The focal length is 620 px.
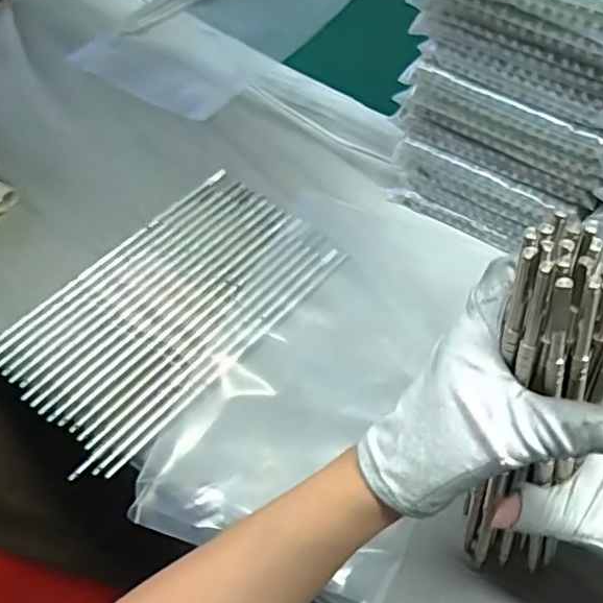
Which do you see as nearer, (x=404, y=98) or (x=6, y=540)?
(x=404, y=98)

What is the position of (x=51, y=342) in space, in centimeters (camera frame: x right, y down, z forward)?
(-18.9, 3.5, 51.9)

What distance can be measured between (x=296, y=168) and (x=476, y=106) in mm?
206

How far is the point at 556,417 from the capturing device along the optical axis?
222 mm

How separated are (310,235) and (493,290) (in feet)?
1.128

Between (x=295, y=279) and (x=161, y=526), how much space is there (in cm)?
22.6

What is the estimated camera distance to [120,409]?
1.599 ft

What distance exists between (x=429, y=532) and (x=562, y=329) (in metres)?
0.237

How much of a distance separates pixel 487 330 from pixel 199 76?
0.575 m

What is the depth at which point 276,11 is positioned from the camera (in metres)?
0.786

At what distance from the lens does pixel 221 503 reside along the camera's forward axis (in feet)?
1.329

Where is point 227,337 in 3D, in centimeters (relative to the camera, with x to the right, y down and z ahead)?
(-5.5, 3.1, 51.1)

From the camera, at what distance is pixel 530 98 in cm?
45.3

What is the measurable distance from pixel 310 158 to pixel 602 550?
0.475 meters

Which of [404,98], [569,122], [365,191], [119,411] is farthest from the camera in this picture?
[365,191]

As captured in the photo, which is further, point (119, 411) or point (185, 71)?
point (185, 71)

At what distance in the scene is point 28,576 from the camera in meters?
0.787

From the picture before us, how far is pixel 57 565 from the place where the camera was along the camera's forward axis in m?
0.802

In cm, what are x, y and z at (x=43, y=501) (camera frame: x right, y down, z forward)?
(-29.3, 23.5, 75.4)

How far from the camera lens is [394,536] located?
15.82 inches

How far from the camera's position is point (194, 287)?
0.546m

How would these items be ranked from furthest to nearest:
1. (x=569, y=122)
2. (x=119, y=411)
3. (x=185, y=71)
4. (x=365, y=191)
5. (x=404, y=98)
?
(x=185, y=71)
(x=365, y=191)
(x=404, y=98)
(x=119, y=411)
(x=569, y=122)

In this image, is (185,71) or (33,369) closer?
(33,369)
